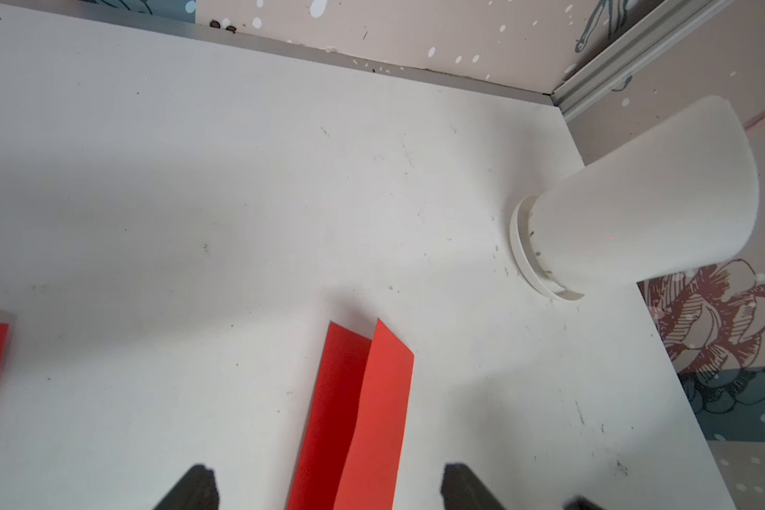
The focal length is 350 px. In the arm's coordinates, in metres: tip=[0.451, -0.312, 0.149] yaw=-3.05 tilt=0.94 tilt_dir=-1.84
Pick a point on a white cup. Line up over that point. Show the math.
White cup: pixel (639, 201)
Going straight down, the gripper lands at: (232, 455)
Offset right in the picture ≈ 0.270 m
Offset up in the picture ≈ 0.167 m
Picture right, in the arm's axes = (cos(yaw), sin(yaw)) = (cos(-3.05), sin(-3.05)) = (-0.996, -0.091)
Picture up, in the arm's axes = (-sin(yaw), cos(yaw)) = (0.091, -0.996)
Move = offset right × picture right + offset up × picture up = 0.270 × (-0.996, -0.091) + 0.167 × (0.091, -0.996) = (-0.254, -0.191) m
Goal = tip + move = (0.451, -0.312) + (-0.254, -0.191) = (0.197, -0.503) m
Length of the move = √((-0.254)² + (-0.191)²) = 0.318 m
Lined up to begin with (within 0.02 m)? 0.318 ≥ 0.02, so no
